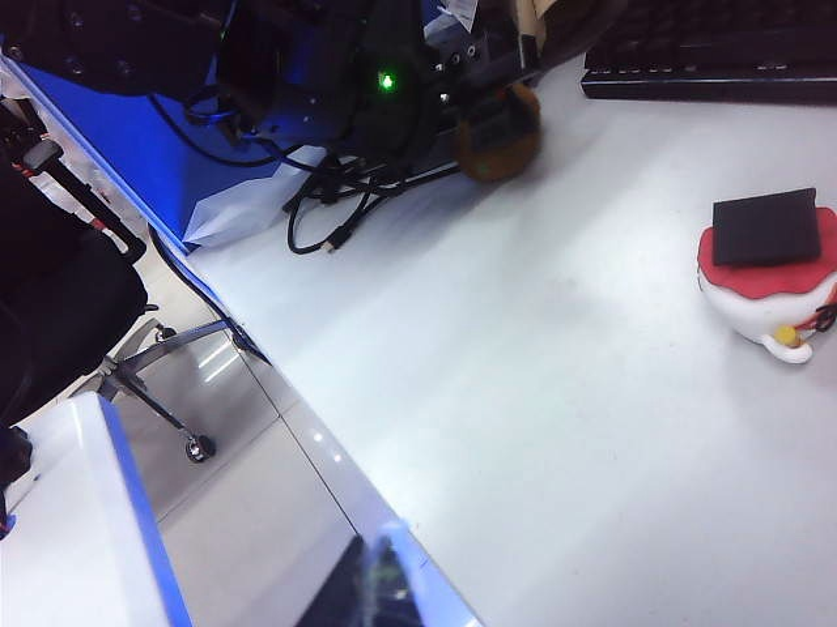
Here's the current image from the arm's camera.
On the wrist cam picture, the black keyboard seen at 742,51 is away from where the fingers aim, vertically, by 29 millimeters up.
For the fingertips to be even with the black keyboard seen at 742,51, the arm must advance 316 millimeters.
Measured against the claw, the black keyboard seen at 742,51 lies right.
